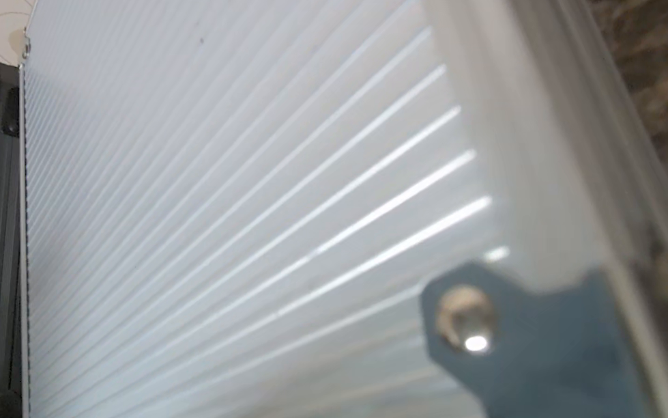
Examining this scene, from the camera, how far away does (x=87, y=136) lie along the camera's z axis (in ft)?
0.498

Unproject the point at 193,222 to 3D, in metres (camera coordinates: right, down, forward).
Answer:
(-0.031, 0.003, 0.099)

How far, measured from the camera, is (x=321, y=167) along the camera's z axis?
7.5cm

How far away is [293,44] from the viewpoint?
0.274 ft

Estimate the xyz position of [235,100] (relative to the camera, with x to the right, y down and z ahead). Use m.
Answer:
(-0.020, -0.020, 0.093)

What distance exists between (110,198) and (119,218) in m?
0.010

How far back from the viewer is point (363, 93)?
7.3cm

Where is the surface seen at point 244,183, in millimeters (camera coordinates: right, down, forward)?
(-17, -4, 88)

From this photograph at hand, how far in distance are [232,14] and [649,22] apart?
8.3cm

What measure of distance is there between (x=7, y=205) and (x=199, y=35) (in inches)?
8.51

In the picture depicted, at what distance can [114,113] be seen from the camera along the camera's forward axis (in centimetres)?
13.7

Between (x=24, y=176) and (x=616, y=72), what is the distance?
22.5 cm

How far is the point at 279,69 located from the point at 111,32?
0.090m

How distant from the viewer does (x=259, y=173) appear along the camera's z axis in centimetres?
8.5

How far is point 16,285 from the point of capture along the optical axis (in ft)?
0.832

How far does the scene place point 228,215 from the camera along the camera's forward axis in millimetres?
90

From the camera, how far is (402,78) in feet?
0.230

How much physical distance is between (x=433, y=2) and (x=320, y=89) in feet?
0.067
